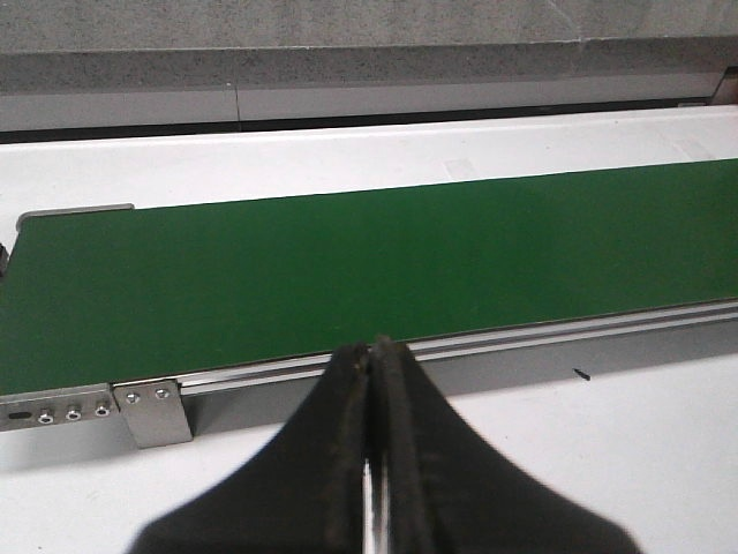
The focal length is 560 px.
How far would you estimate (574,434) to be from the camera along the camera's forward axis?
385 millimetres

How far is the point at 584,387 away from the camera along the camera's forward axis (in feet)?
1.351

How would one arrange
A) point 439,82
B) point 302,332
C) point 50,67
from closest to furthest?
1. point 302,332
2. point 50,67
3. point 439,82

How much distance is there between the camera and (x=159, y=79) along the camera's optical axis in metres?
0.559

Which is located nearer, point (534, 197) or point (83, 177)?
point (534, 197)

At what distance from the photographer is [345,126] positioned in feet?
2.107

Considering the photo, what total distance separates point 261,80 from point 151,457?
0.379 m

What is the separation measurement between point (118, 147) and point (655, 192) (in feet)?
1.667

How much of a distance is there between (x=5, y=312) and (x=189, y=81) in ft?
1.001

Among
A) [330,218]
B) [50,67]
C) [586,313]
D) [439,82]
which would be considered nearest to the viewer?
[586,313]

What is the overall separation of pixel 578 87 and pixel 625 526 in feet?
1.608

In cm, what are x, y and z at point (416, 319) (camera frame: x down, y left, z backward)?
(4.3, -3.0, -36.0)

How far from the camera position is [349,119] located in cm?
63.8

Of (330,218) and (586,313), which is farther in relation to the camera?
(330,218)

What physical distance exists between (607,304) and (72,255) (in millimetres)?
359

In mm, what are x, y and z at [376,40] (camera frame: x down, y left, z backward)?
(-212, -7, -573)

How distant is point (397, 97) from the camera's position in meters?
0.626

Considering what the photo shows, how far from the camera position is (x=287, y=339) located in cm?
34.3

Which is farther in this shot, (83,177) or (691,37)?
(691,37)

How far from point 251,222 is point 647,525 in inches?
12.76

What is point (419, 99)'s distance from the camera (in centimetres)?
63.3

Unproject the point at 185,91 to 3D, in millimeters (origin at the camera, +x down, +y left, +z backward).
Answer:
(-163, 189, -581)

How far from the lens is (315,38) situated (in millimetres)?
569
